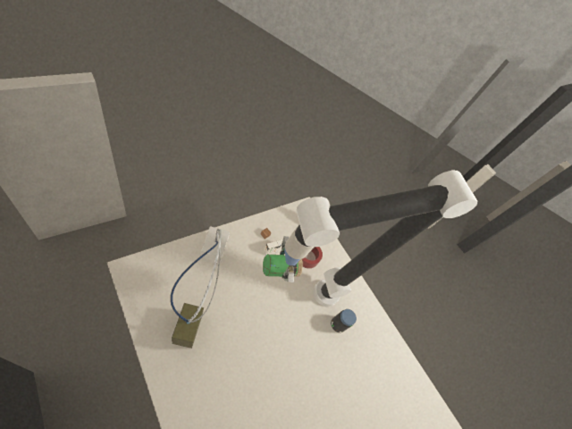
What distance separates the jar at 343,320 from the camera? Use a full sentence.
In camera coordinates, the jar at 343,320 has a depth of 1.23 metres.
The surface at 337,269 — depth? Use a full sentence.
The estimated depth of the surface at 337,269 from the camera is 1.27 metres.
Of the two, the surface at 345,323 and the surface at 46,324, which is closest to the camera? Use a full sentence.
Of the surface at 345,323 and the surface at 46,324, the one in front from the camera's view is the surface at 345,323.
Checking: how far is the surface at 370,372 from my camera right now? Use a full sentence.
Looking through the camera, the surface at 370,372 is about 1.26 metres away.
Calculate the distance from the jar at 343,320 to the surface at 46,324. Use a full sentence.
The surface at 46,324 lies at a distance from the jar at 343,320 of about 1.61 metres.
